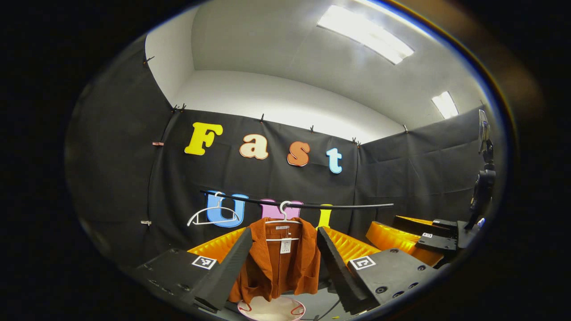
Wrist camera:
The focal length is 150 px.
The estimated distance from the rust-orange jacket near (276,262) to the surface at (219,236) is 24.3 in.
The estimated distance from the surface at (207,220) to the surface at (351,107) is 102.1 in.
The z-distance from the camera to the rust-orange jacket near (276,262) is 18.9 in.
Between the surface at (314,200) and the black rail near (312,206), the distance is 26.5 in.
